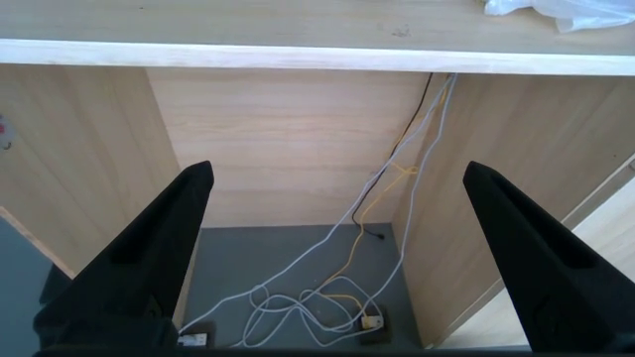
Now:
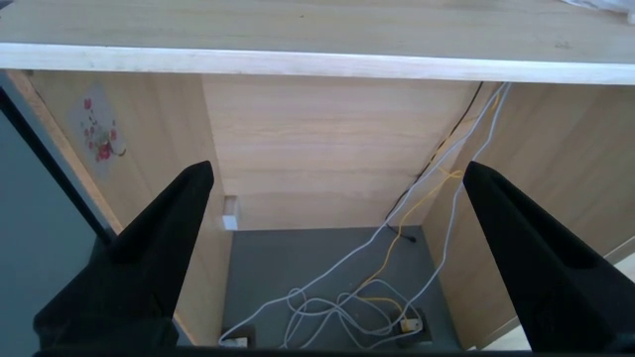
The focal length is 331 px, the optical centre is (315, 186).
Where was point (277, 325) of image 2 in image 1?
[237, 321]
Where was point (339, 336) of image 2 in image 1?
[299, 332]
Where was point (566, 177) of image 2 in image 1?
[500, 170]
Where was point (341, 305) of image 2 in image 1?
[303, 302]
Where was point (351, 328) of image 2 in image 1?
[311, 325]
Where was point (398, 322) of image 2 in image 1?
[358, 319]
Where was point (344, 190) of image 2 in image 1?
[307, 187]
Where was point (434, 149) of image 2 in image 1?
[392, 145]
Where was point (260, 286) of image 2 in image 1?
[223, 282]
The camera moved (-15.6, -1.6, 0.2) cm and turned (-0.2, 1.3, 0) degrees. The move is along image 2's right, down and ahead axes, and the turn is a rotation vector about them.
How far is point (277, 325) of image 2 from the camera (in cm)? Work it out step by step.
Match in image 1: (237, 321)
Lens distortion: small
Corrected for the turn = (237, 321) rotated by (0.2, -1.3, 0) degrees = (229, 320)
Parallax in x = 229 − 277 = -48 px
Pixels from centre = 229 − 315 = -86 px
Depth = (focal length × move right − pixels from centre × move ahead) ÷ parallax = (331 × (-15.6) − (-86) × 0.2) ÷ (-48) = (-5163.6 − (-17.2)) ÷ (-48) = -5146.4 ÷ (-48) = 107.2 cm
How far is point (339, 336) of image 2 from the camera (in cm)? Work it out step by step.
Match in image 1: (299, 332)
Lens distortion: small
Corrected for the turn = (299, 332) rotated by (0.2, -1.3, 0) degrees = (291, 331)
Parallax in x = 291 − 339 = -48 px
Pixels from centre = 291 − 315 = -24 px
Depth = (focal length × move right − pixels from centre × move ahead) ÷ parallax = (331 × (-15.6) − (-24) × 0.2) ÷ (-48) = (-5163.6 − (-4.8)) ÷ (-48) = -5158.8 ÷ (-48) = 107.5 cm
